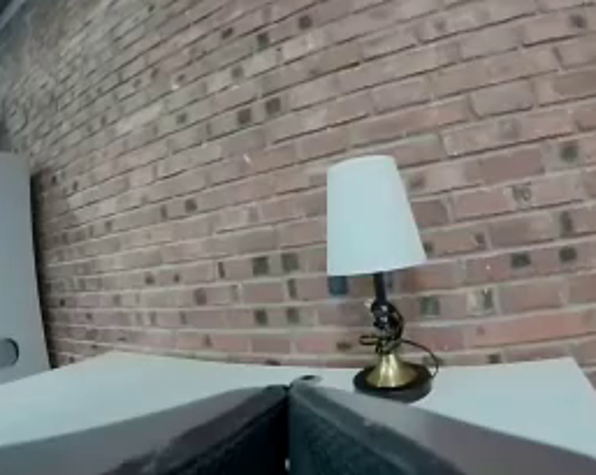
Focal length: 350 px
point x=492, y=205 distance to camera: 0.573 metres
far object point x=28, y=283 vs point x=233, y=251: point x=28, y=283
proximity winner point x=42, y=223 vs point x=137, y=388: point x=137, y=388
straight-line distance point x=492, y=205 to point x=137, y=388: 0.812 metres
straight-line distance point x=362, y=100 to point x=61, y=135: 1.131 metres
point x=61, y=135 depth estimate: 1.134 metres
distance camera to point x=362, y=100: 0.661 metres
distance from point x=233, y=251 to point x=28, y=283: 0.893 metres
